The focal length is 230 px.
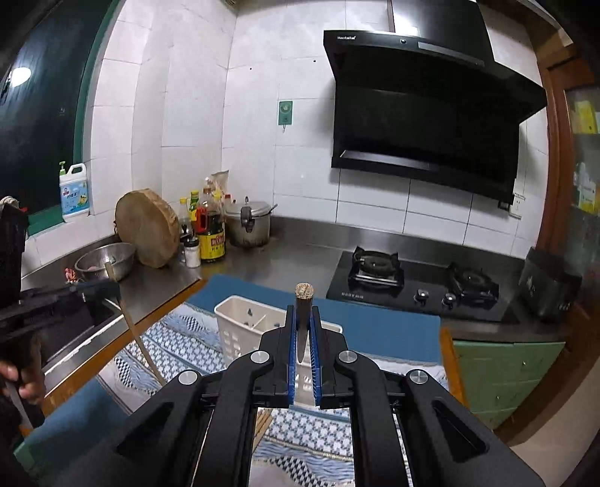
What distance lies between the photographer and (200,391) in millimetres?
62

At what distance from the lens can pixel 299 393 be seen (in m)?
0.320

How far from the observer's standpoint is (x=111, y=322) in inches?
18.54

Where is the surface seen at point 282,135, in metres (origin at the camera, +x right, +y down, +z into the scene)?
(-0.083, -0.589, 1.025)

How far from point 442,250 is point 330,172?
65.4 cm

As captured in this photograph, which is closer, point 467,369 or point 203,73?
point 467,369

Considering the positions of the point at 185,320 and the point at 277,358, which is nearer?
the point at 277,358

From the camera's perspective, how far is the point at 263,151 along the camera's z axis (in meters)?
1.082

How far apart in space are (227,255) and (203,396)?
93.9cm

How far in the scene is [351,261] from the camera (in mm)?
977

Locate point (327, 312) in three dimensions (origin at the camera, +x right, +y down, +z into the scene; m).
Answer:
(0.071, 0.147, 0.574)

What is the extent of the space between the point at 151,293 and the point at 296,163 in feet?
2.779

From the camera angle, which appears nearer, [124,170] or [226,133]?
[124,170]

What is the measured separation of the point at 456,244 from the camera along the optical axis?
3.037 feet

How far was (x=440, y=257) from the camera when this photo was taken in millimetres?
964

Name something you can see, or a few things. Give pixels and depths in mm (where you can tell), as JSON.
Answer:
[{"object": "blue-and-white patterned mat", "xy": [180, 341], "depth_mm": 440}, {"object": "gas hob", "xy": [413, 289]}, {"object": "blue cloth", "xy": [394, 330], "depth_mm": 506}, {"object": "utensil holder", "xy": [240, 322]}, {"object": "pot", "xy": [249, 223], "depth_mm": 895}, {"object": "steel bowl", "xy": [105, 260]}]

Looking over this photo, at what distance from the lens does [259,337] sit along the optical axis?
30.2 cm

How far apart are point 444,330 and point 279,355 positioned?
0.627m
